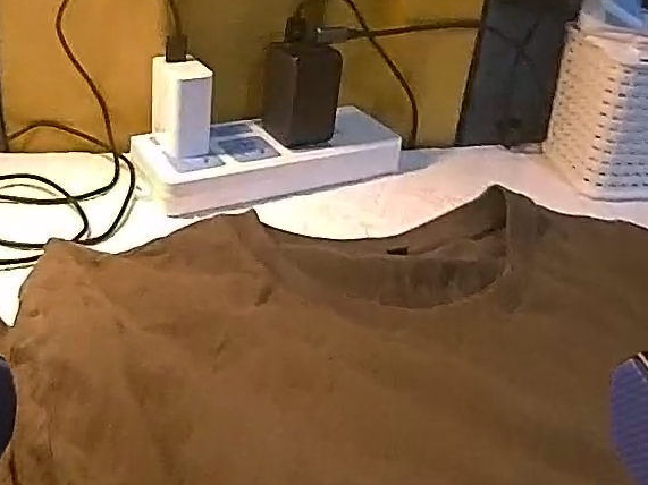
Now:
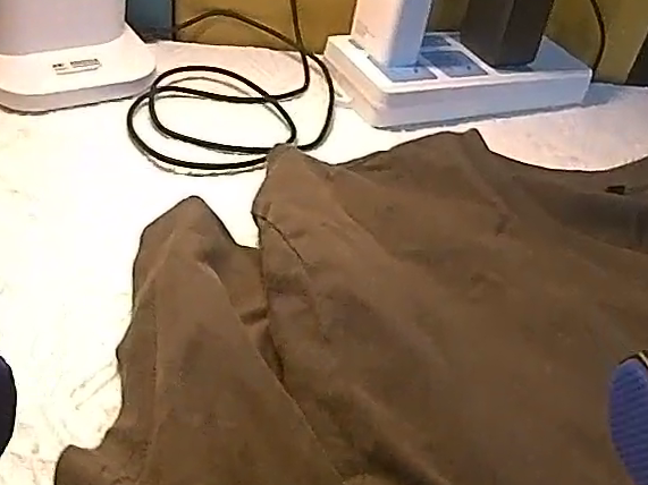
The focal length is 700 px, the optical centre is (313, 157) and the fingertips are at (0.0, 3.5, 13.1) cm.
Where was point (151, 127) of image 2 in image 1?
out of view
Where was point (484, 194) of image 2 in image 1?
[248, 267]
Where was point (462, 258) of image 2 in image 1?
[211, 327]
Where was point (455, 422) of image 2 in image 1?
[167, 471]
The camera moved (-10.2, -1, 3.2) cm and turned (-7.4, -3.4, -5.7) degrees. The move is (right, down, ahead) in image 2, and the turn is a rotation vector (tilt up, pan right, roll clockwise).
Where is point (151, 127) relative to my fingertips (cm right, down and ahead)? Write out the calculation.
In image 1: out of view, so can't triangulate
Depth ≈ 36.1 cm
Right of the camera ≈ -8.5 cm
Down from the camera ≈ -1.6 cm
Offset = (right, down, depth) − fingertips = (-8.5, -1.6, 36.1) − (0.0, 3.5, 13.1) = (-8.5, -5.1, 23.0) cm
Is that point where the fingertips would close? no
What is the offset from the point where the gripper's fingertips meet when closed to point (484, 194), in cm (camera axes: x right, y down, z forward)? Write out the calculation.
In image 1: (248, 267)
Lens distortion: small
With the camera's turn undone = (248, 267) rotated by (7.4, 3.4, 5.7) degrees = (284, 171)
Parallax in x = 284 − 484 = -200 px
Pixels from centre = 284 − 313 = -29 px
Depth = (focal length × move right − pixels from centre × move ahead) / parallax = (700 × (-10.2) − (-29) × 3.2) / (-200) = (-7140 − (-92.8)) / (-200) = -7047.2 / (-200) = 35.2 cm
Right of the camera ≈ 8.8 cm
Down from the camera ≈ 1.9 cm
Offset = (right, down, depth) − fingertips = (8.8, 1.9, 35.2) − (0.0, 3.5, 13.1) = (8.8, -1.6, 22.1) cm
Is that point where the fingertips would close? no
